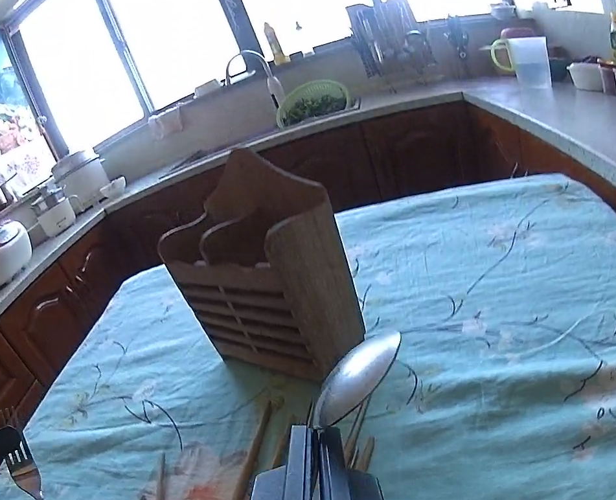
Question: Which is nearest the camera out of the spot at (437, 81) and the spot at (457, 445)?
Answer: the spot at (457, 445)

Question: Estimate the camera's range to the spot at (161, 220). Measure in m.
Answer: 1.51 meters

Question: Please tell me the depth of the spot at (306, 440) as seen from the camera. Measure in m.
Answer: 0.10 meters

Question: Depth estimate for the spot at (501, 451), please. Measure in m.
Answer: 0.19 meters

